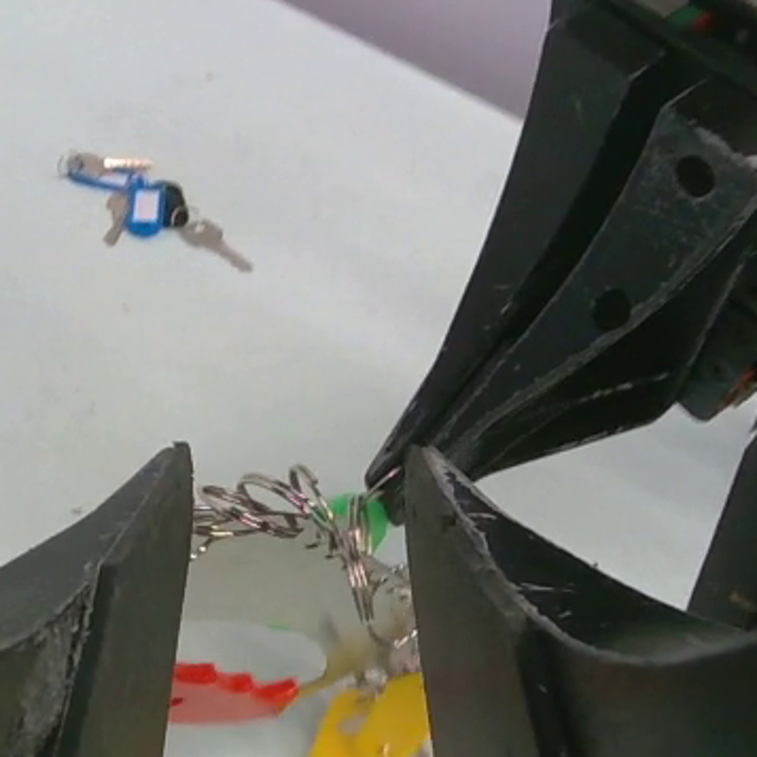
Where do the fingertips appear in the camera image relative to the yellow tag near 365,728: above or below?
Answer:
Above
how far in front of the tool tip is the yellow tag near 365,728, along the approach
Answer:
0.9cm
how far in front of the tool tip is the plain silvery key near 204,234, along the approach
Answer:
31.5cm
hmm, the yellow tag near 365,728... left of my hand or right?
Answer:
Right
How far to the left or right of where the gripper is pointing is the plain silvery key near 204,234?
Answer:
6.2cm left
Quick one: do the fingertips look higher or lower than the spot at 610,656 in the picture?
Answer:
Higher
